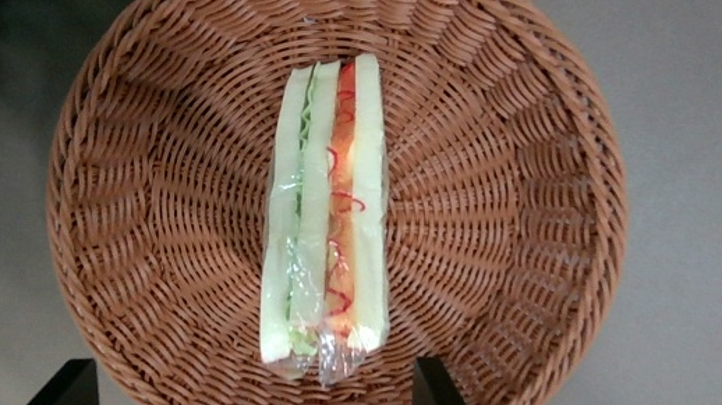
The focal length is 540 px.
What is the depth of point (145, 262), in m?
0.325
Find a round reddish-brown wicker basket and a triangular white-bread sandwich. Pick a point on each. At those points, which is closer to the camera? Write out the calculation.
Round reddish-brown wicker basket: at (503, 88), depth: about 27.6 cm
Triangular white-bread sandwich: at (325, 224), depth: about 22.6 cm
Compare the depths: 22.6 < 27.6
Closer: triangular white-bread sandwich
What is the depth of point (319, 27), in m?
0.290
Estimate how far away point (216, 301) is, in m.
0.332
